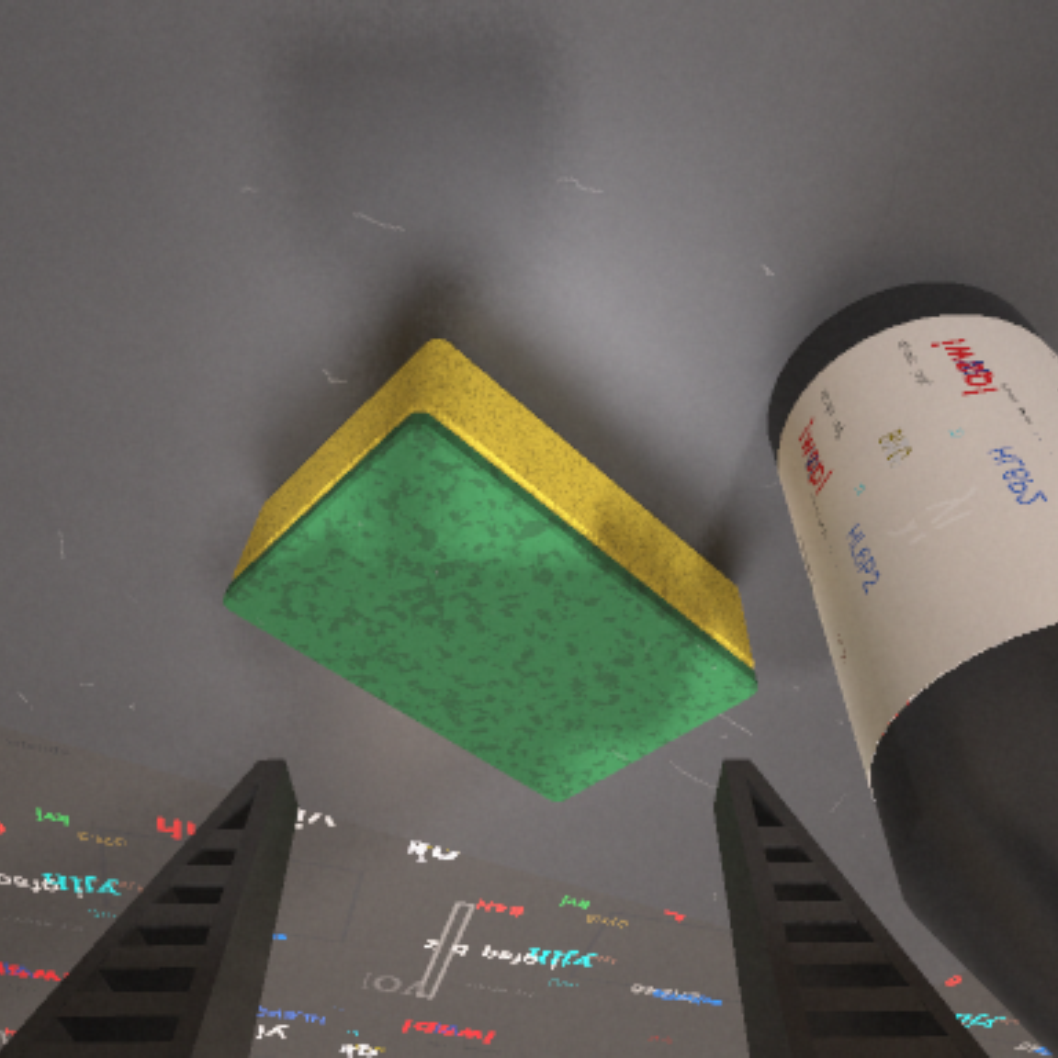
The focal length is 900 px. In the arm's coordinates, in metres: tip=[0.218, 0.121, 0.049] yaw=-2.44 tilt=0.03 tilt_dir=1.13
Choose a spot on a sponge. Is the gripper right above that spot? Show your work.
Sponge: at (494, 585)
Spot straight below the gripper: (537, 324)
Error right in the image: about -0.008 m
Error up in the image: about -0.043 m
Image right, in the arm's axes = (cos(yaw), sin(yaw)) = (cos(-2.44), sin(-2.44)) = (-0.764, -0.645)
Image up, in the arm's axes = (-sin(yaw), cos(yaw)) = (0.645, -0.764)
Move = error right * image right + error up * image up = -0.008 * (-0.764, -0.645) + (-0.043) * (0.645, -0.764) = (-0.022, 0.038) m
New position = tip + move = (0.218, 0.121) + (-0.022, 0.038) = (0.196, 0.159) m
Length of the move = sqrt((-0.022)^2 + 0.038^2) = 0.044 m
Lined up (within 0.02 m)? 0.044 >= 0.02, so no
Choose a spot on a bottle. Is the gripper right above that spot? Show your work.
Bottle: at (1031, 673)
Spot straight below the gripper: (537, 324)
Error right in the image: about 0.064 m
Error up in the image: about 0.006 m (measured in the arm's xy plane; from this camera angle, the point appears below the landing spot)
Image right, in the arm's axes = (cos(yaw), sin(yaw)) = (cos(-2.44), sin(-2.44)) = (-0.764, -0.645)
Image up, in the arm's axes = (-sin(yaw), cos(yaw)) = (0.645, -0.764)
Move = error right * image right + error up * image up = 0.064 * (-0.764, -0.645) + 0.006 * (0.645, -0.764) = (-0.045, -0.046) m
New position = tip + move = (0.218, 0.121) + (-0.045, -0.046) = (0.173, 0.075) m
Length of the move = sqrt((-0.045)^2 + (-0.046)^2) = 0.064 m
Lined up (within 0.02 m)? 0.064 >= 0.02, so no
